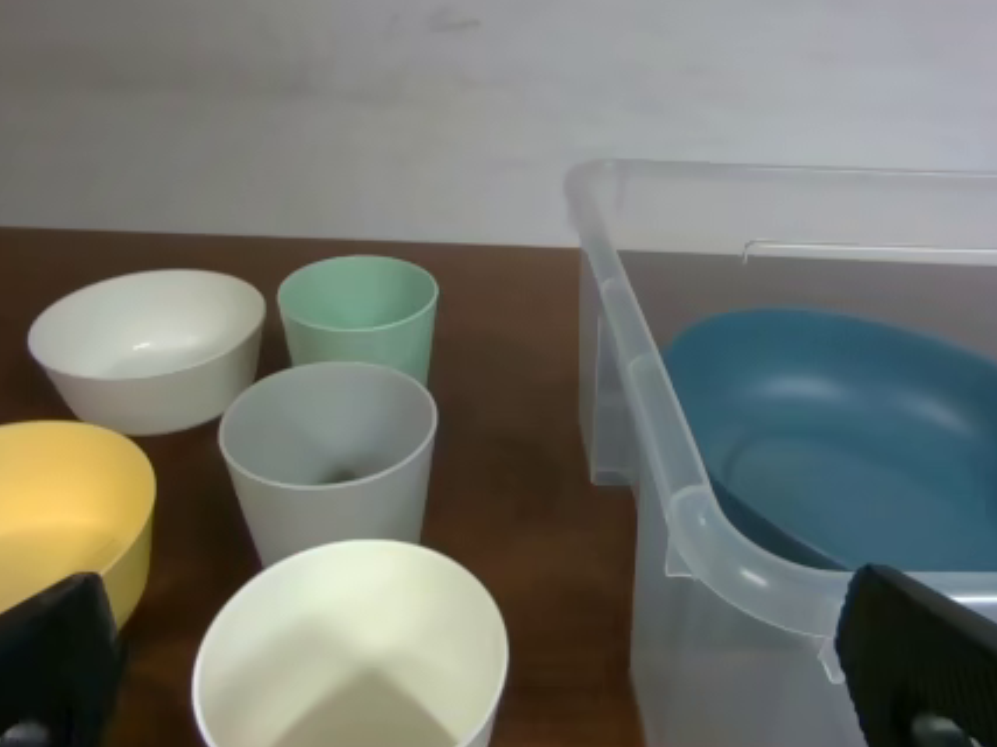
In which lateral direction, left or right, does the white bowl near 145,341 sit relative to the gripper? left
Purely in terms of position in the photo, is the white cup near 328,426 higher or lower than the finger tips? higher
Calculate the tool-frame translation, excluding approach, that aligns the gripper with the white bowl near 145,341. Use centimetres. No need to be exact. 21 cm to the left, then 13 cm down
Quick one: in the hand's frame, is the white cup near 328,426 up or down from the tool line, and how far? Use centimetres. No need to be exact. 10 cm down
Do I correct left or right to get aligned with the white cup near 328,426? left
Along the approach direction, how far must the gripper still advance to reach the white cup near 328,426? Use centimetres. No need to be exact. 19 cm
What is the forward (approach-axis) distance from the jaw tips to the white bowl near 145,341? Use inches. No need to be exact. 13 in
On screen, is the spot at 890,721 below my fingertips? yes
